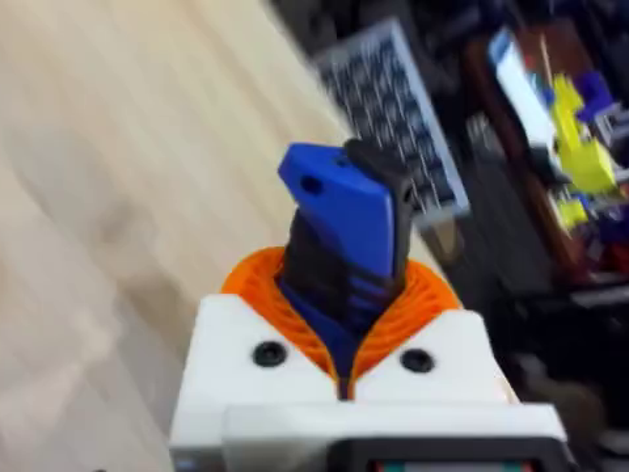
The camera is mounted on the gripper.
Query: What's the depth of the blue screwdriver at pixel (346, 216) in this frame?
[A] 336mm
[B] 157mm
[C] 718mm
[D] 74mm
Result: [B] 157mm
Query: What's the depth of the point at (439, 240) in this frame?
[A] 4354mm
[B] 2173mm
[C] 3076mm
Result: [B] 2173mm
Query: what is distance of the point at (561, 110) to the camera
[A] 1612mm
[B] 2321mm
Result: [A] 1612mm
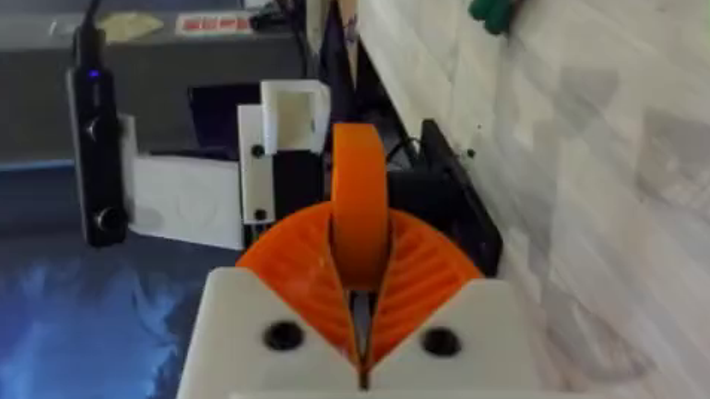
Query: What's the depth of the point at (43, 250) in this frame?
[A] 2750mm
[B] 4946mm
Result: [A] 2750mm
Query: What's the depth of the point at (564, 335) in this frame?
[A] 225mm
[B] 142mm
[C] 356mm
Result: [C] 356mm
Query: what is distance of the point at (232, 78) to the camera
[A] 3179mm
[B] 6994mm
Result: [A] 3179mm
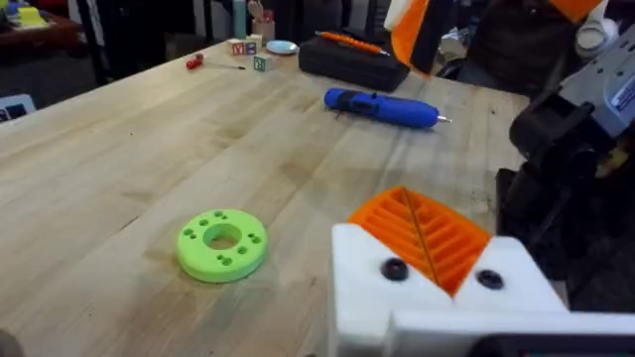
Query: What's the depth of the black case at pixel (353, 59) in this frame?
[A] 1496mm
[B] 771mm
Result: [B] 771mm
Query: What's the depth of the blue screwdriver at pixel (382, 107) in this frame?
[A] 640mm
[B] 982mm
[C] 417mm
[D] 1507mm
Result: [A] 640mm
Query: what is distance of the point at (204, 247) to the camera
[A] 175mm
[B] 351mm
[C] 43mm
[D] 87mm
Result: [B] 351mm
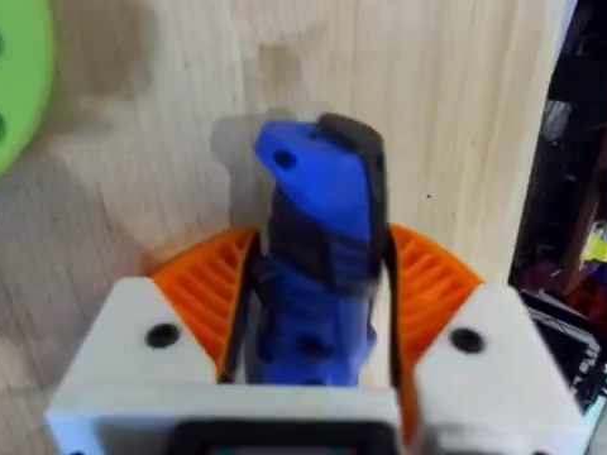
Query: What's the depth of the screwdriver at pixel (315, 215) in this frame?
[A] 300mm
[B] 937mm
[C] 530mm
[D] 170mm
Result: [D] 170mm
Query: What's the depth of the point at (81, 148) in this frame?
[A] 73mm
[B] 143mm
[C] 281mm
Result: [B] 143mm
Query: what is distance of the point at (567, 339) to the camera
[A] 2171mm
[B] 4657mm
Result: [A] 2171mm
